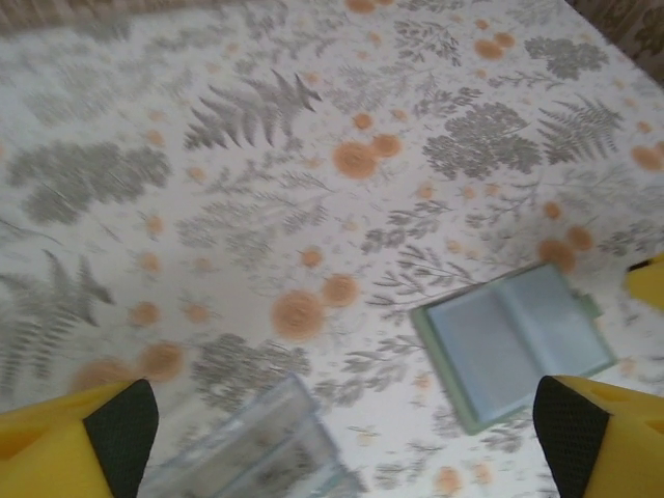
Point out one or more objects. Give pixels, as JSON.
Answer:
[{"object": "clear tray", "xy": [259, 457]}]

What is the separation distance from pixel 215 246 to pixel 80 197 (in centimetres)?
12.3

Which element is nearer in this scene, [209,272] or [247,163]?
[209,272]

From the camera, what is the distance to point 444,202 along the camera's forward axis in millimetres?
402

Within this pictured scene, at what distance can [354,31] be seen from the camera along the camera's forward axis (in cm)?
50.5

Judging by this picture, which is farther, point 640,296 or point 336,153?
point 336,153

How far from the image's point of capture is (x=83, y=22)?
43.6 cm

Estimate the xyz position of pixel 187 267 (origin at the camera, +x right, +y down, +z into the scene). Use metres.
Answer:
(-0.121, 0.014, 0.328)

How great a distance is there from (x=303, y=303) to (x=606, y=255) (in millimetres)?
312

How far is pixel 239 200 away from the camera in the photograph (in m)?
0.36

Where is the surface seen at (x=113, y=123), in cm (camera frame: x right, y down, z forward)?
(-21.1, -11.9, 38.1)

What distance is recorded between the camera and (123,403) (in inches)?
3.26

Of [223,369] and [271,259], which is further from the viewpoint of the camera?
[271,259]

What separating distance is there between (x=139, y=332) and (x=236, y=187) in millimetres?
149

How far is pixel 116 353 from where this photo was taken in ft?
0.95

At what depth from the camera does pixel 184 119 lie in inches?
15.62

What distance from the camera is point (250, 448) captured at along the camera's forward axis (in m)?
0.28

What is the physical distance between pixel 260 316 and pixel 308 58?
31.4cm
